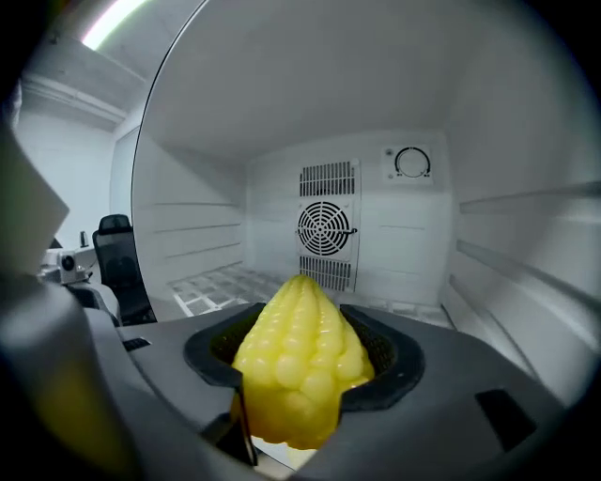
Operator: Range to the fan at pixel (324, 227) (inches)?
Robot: The depth is 8 in.
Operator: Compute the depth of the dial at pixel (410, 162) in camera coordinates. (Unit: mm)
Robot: 136 mm or so.
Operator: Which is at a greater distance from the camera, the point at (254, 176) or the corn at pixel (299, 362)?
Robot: That's the point at (254, 176).
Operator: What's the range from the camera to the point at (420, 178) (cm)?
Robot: I'd say 13 cm.
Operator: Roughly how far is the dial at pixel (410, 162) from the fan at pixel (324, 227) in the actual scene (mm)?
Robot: Roughly 142 mm.
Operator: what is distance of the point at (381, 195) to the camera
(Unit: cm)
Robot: It's 16 cm away.
